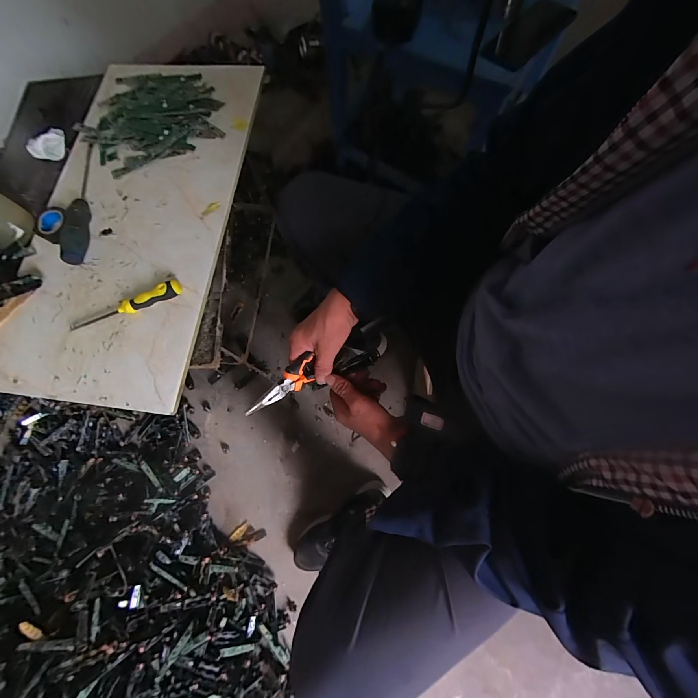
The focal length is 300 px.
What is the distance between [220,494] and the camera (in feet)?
2.467

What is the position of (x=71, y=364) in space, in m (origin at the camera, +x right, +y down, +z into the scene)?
(-0.367, 0.020, 0.401)

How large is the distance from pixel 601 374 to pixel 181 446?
0.861 meters

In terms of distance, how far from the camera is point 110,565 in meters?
0.637

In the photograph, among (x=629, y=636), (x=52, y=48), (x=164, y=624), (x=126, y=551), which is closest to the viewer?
(x=629, y=636)

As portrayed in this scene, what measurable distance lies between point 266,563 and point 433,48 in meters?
1.064

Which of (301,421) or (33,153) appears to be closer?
(33,153)

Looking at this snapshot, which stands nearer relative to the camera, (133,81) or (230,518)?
(133,81)

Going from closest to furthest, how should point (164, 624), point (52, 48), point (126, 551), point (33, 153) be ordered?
point (33, 153), point (164, 624), point (126, 551), point (52, 48)

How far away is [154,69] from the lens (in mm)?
530

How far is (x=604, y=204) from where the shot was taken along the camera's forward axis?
7.97 inches

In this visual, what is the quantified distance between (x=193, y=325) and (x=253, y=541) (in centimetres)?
57.7

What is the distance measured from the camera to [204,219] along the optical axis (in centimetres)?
45.3

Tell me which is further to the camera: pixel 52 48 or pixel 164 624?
pixel 52 48

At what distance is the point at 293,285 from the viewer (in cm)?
91.3

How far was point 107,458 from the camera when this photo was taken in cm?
77.3

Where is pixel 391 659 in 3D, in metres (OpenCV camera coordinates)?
(0.037, 0.270, 0.264)

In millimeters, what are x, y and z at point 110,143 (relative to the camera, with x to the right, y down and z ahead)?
(-389, -336, 496)

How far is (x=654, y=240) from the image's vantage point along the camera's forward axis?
17.8 cm

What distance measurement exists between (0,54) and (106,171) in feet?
2.808

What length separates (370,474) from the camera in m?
0.737

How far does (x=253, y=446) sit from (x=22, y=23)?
1.291 meters

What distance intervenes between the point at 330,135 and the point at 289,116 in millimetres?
149
